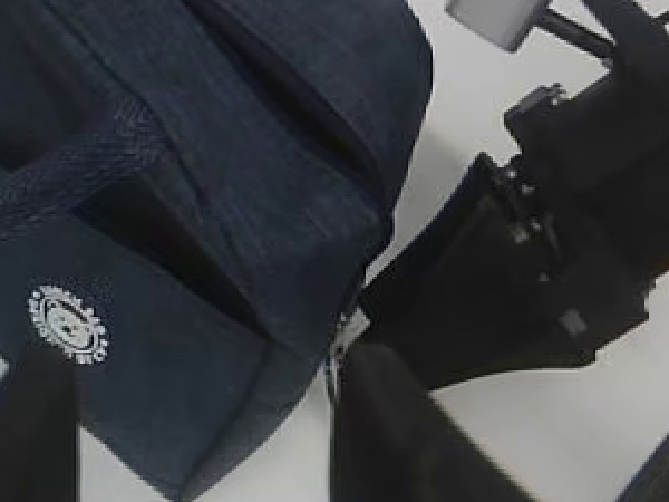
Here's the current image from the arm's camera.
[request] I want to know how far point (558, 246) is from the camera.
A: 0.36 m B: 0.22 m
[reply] A: 0.36 m
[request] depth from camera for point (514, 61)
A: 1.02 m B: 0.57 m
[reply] B: 0.57 m
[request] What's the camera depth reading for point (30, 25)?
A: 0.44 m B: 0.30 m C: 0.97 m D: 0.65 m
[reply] B: 0.30 m
